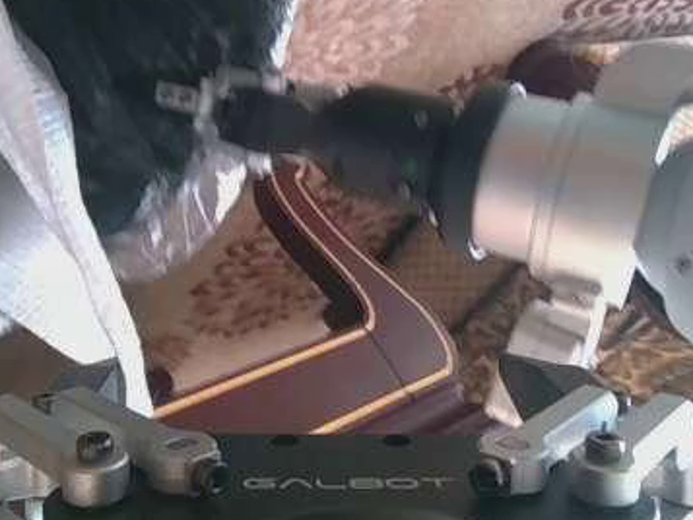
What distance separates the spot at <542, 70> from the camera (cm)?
130.0
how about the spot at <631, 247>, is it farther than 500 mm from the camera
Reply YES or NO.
NO
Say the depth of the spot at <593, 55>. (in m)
1.263
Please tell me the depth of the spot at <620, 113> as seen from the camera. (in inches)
10.8
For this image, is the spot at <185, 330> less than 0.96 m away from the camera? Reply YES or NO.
NO
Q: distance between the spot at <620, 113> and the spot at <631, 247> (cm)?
4.8
